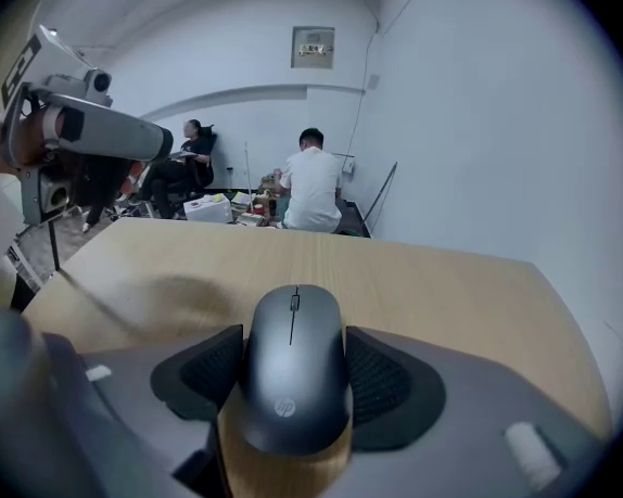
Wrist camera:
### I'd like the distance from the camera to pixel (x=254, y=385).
approx. 6.6 cm

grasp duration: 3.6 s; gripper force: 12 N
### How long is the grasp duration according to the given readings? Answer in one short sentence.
The grasp duration is 3.6 s.

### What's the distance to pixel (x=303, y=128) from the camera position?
approx. 174.7 cm

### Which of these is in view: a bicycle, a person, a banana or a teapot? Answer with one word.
Person

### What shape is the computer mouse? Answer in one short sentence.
The mouse is a rounded, elongated oval.

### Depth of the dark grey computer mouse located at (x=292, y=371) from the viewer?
approx. 7.1 cm

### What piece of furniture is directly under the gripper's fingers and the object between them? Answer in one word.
Table

